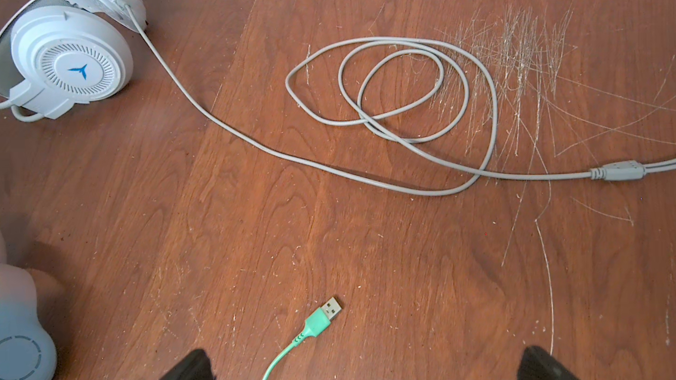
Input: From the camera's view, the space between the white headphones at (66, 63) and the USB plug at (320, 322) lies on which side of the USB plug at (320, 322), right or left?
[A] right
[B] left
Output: [B] left
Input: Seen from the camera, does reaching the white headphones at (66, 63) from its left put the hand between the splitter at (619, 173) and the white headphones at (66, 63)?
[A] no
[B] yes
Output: [A] no
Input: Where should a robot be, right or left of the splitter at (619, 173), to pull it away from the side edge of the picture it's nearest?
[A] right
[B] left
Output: [B] left
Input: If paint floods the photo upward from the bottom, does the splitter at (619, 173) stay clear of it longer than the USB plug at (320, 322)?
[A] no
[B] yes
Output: [B] yes
